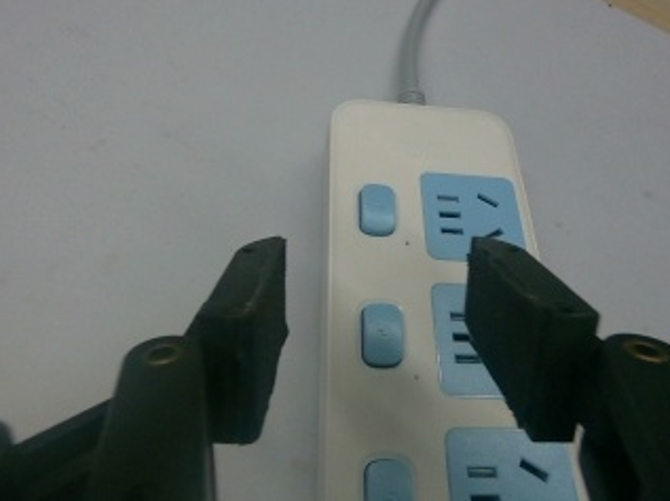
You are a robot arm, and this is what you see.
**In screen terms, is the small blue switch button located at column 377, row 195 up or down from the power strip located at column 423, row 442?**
up

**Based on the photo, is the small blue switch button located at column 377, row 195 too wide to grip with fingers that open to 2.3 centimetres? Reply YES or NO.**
NO

